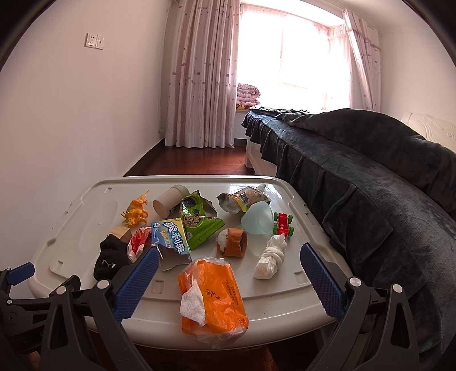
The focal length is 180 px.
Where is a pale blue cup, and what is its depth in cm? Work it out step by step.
Location: (258, 218)
Edges: (257, 202), (257, 235)
Apparent size = 235 - 202 = 33 px
Physical size ≈ 6.1 cm
Distance from the camera = focal length × physical size / apparent size = 180 × 6.1 / 33 = 33.3 cm
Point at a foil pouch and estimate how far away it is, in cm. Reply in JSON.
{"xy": [242, 199], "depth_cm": 34.6}
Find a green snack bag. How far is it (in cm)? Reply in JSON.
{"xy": [199, 222], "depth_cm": 31.1}
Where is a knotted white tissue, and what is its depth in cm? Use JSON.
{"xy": [270, 257], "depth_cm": 24.9}
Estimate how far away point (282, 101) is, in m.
2.170
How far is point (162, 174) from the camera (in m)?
1.358
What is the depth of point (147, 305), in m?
0.190
